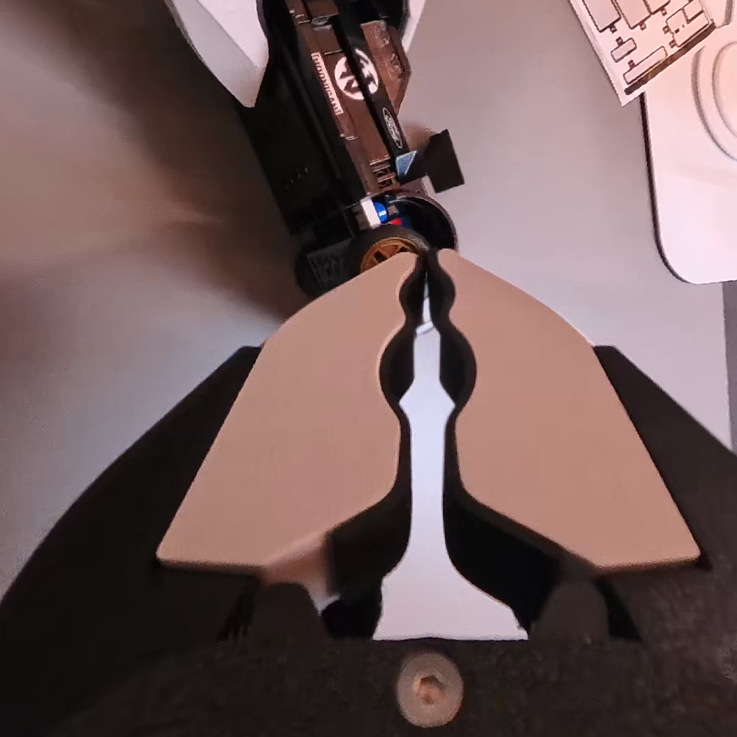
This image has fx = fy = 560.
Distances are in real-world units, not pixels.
A straight line from the spot at pixel (601, 322) to the spot at pixel (493, 151) would be 10 cm long.
distance from the spot at pixel (417, 57) to the spot at pixel (279, 290) is roughly 12 cm
In this image, the depth of the spot at pixel (723, 697) is roughly 5 cm.
The distance between the camera and the spot at pixel (648, 193) comes out to 29 cm.
